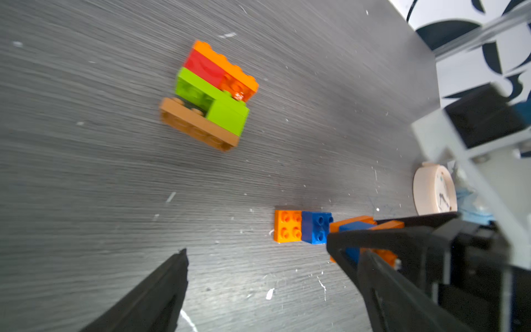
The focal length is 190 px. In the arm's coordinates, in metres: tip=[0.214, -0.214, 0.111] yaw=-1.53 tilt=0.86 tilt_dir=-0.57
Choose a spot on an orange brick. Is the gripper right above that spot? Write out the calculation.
Orange brick: at (288, 219)
Spot straight below the gripper: (212, 236)
Offset right in the image ≈ 0.080 m
Offset up in the image ≈ 0.012 m
Image right, in the arm's axes = (cos(yaw), sin(yaw)) = (cos(-1.53), sin(-1.53)) = (0.041, -0.999)
Image up, in the arm's axes = (-sin(yaw), cos(yaw)) = (0.999, 0.041)
Move = offset right × image right + offset up × image up = 0.080 × (0.041, -0.999) + 0.012 × (0.999, 0.041) = (0.015, -0.079) m
Goal = tip + move = (0.214, -0.214) + (0.015, -0.079) = (0.229, -0.293) m
Distance to move = √(0.015² + (-0.079)²) = 0.080 m
Lined up (within 0.02 m)? 0.080 ≥ 0.02, so no
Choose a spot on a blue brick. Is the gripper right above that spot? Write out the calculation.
Blue brick: at (316, 220)
Spot straight below the gripper: (212, 236)
Offset right in the image ≈ 0.104 m
Offset up in the image ≈ 0.011 m
Image right, in the arm's axes = (cos(yaw), sin(yaw)) = (cos(-1.53), sin(-1.53)) = (0.041, -0.999)
Image up, in the arm's axes = (-sin(yaw), cos(yaw)) = (0.999, 0.041)
Move = offset right × image right + offset up × image up = 0.104 × (0.041, -0.999) + 0.011 × (0.999, 0.041) = (0.015, -0.103) m
Goal = tip + move = (0.214, -0.214) + (0.015, -0.103) = (0.229, -0.317) m
Distance to move = √(0.015² + (-0.103)²) = 0.104 m
Lined up (within 0.02 m)? 0.104 ≥ 0.02, so no
